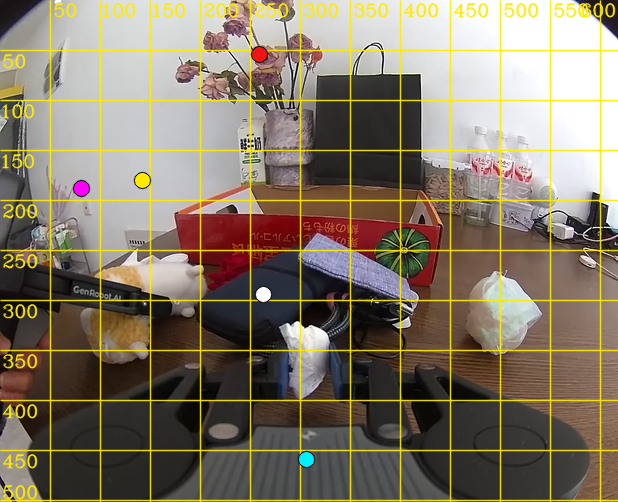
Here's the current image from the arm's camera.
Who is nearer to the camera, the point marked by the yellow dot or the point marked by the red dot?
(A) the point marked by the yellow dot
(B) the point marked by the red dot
B

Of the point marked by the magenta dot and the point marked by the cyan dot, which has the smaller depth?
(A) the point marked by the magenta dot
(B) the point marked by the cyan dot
B

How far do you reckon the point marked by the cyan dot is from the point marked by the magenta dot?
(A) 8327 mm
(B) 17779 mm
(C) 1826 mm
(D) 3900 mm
C

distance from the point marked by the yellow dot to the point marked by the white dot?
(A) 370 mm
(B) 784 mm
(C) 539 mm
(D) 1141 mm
D

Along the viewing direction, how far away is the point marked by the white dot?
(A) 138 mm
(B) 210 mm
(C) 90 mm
B

